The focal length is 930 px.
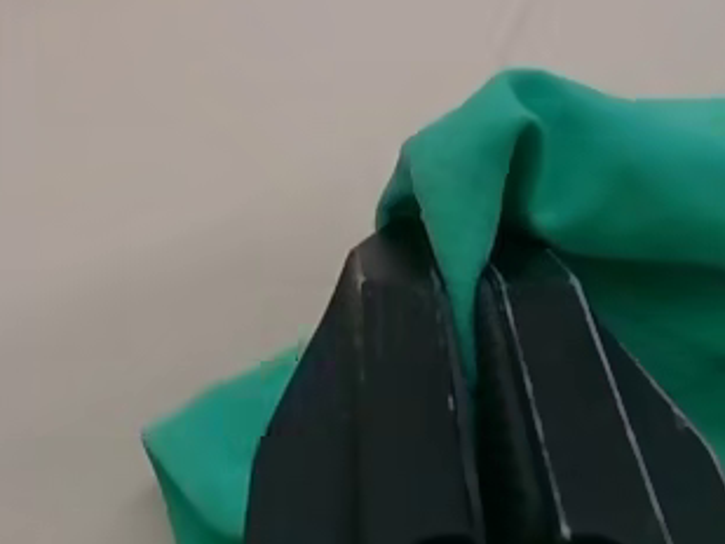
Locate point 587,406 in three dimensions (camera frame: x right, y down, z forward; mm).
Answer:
(16, 9, 66)

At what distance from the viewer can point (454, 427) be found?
0.210ft

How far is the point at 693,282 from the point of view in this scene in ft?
0.320

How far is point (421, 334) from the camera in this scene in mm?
70

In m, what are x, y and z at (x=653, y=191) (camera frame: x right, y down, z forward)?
(0.026, -0.007, 0.084)

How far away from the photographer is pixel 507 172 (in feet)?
0.264

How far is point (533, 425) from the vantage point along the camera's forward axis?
6.4 centimetres

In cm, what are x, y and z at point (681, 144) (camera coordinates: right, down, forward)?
(2.9, -1.2, 8.5)

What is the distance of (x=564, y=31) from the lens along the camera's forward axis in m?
0.293

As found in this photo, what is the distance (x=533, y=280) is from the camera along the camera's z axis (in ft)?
0.246

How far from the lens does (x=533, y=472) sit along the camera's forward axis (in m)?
0.062

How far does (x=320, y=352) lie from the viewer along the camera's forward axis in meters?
0.071
